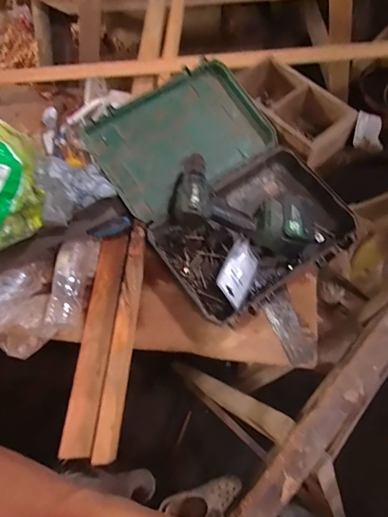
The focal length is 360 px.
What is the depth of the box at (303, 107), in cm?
85.9
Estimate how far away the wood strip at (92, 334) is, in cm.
66.8
